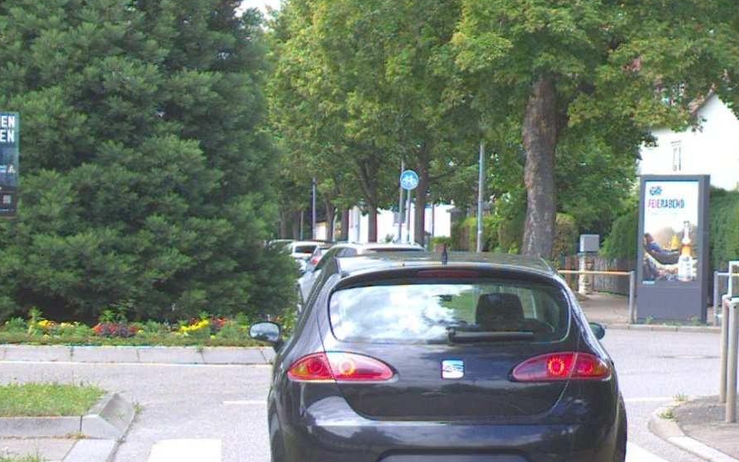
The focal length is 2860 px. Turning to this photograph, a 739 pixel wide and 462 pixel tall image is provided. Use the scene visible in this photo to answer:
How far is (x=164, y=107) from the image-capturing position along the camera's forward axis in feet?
121

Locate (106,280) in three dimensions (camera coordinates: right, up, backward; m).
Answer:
(-3.32, -0.62, -36.27)

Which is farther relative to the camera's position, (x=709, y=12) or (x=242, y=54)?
(x=709, y=12)

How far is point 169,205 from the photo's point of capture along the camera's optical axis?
36944 mm

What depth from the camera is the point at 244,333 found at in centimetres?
3495

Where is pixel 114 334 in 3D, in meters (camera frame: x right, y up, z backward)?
(-3.04, -1.23, -34.34)

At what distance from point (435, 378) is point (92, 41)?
79.6 feet

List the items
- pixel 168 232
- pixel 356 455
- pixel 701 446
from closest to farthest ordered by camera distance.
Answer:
pixel 356 455
pixel 701 446
pixel 168 232

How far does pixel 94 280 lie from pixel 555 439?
2360 cm

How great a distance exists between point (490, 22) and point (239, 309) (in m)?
21.1

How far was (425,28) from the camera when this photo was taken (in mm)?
66626

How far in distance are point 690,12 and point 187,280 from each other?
23016 mm

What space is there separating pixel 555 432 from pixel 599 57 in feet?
145

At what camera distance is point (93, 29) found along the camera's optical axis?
3673cm

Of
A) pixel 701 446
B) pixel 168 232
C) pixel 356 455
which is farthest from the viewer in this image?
pixel 168 232

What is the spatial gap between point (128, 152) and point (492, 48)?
20.8 metres

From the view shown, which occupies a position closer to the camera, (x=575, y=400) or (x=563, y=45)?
(x=575, y=400)

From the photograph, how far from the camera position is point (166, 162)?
121 feet

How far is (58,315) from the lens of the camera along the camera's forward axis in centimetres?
3531

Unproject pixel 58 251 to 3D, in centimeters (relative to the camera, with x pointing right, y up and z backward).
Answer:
(-391, -26, -3609)

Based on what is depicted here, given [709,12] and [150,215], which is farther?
[709,12]

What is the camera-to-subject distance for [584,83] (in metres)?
67.1

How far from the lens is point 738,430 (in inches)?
843
